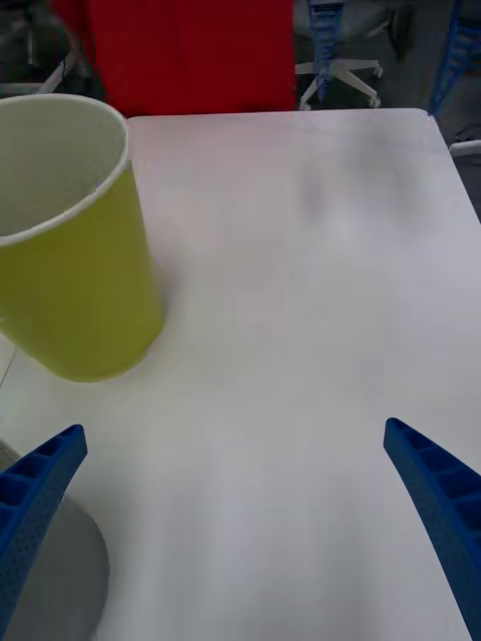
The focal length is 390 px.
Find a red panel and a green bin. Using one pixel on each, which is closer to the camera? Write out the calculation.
Red panel: pixel (181, 50), depth ~ 70.9 cm
Green bin: pixel (76, 270), depth ~ 30.3 cm
Comparison: 30.3 < 70.9
Answer: green bin
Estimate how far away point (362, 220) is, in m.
0.564
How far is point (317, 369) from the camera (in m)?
0.433
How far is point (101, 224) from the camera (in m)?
0.295
